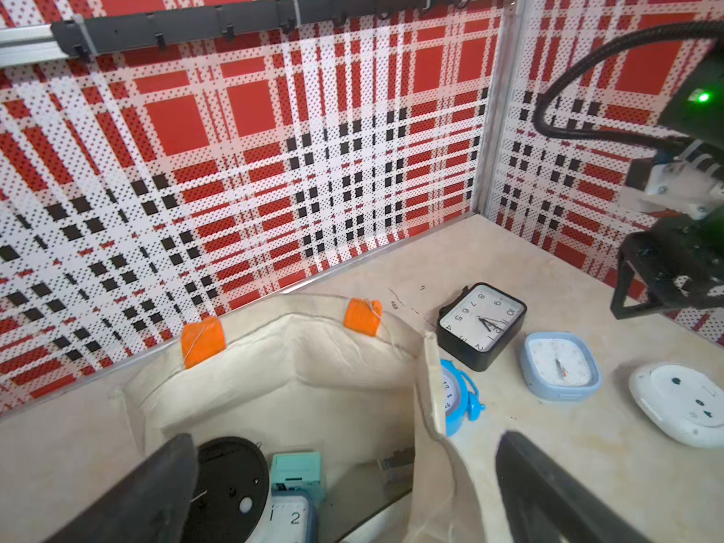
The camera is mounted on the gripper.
Q1. Report fingertip-to-small teal clock at (461, 401) range. A rough figure will do.
A1. 39 centimetres

